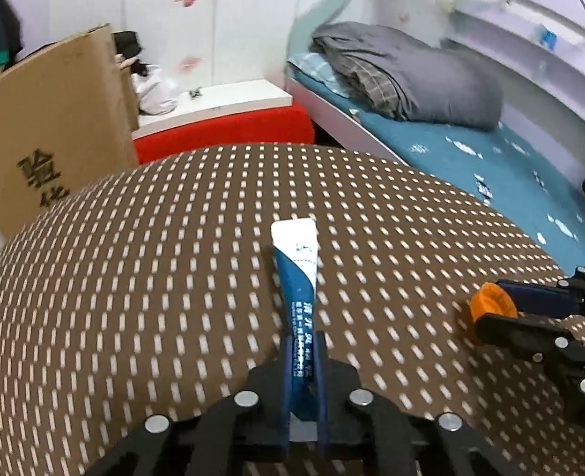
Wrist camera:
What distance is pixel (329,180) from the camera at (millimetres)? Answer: approx. 220 millimetres
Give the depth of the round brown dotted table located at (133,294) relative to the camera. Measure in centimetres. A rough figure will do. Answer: approx. 14 centimetres
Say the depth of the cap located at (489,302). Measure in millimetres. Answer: approx. 138 millimetres
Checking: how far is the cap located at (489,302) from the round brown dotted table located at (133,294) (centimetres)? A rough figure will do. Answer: approx. 21 centimetres
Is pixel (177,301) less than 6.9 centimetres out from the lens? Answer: no
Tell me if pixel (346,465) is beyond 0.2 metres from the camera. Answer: no
